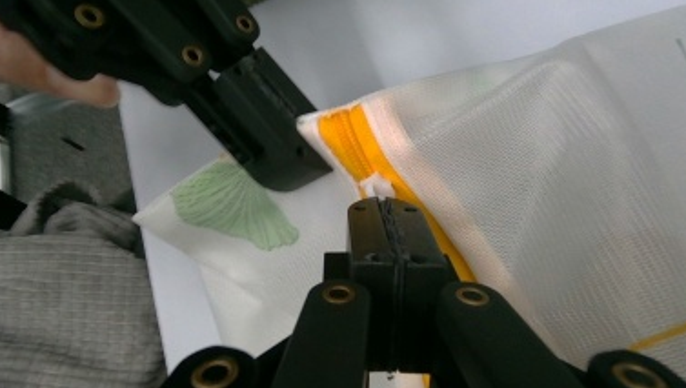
The estimated depth of the orange zipper at (348,137) from the camera is 13 cm.
The direct distance between the orange zipper at (348,137) and the spot at (6,177) works out to 144 cm.
The estimated depth of the spot at (415,39) from the camera is 22 cm.
The vector from the spot at (450,321) to the spot at (384,181) has a length of 7 cm.
Between the spot at (450,321) and the spot at (510,2), the one that lies farther from the camera is the spot at (510,2).
The depth of the spot at (384,181) is 13 cm.
Of the spot at (6,177) and the spot at (184,265), the more distant from the viewpoint is the spot at (6,177).
The spot at (37,113) has a depth from the camera of 122 cm.
